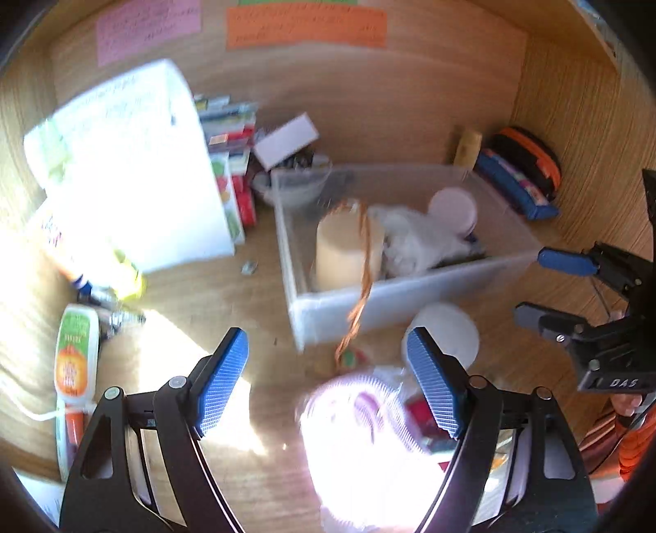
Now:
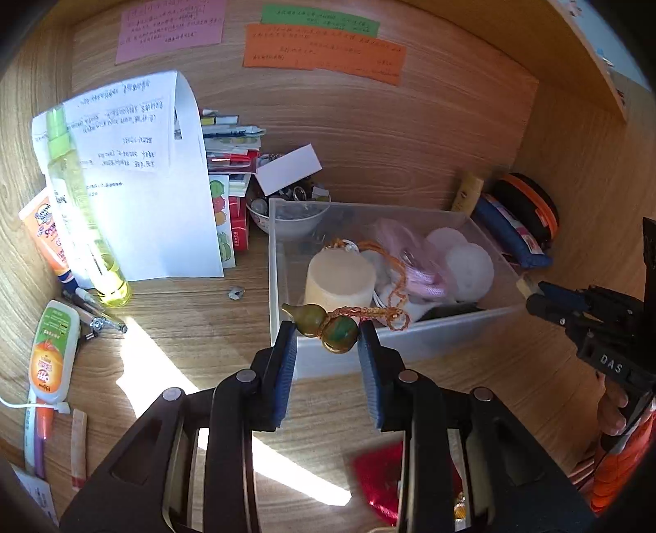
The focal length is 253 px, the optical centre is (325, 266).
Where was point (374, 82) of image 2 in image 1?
[360, 47]
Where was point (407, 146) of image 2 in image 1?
[402, 106]
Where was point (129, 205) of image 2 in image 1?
[133, 199]
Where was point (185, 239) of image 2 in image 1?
[193, 222]
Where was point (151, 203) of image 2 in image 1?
[155, 193]
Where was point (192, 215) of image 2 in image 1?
[196, 198]
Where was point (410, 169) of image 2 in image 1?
[407, 128]
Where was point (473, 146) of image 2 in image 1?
[468, 102]
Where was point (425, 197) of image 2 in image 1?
[426, 155]
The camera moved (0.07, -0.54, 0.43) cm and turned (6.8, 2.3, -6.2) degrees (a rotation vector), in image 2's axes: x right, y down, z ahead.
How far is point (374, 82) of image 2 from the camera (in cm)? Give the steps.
In image 1: (360, 47)
Lens distortion: too large to triangulate
Depth by eye ~ 27.2 cm
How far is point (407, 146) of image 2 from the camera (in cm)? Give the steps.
In image 1: (402, 106)
Lens distortion: too large to triangulate
Depth by eye ~ 35.1 cm
